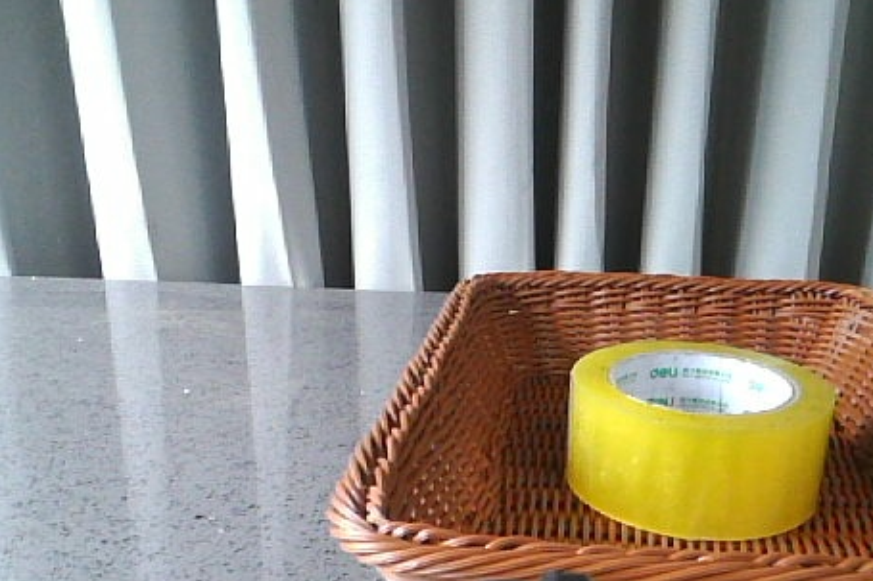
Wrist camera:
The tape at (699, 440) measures 105 millimetres across.
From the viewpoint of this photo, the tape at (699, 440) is 359 millimetres away.
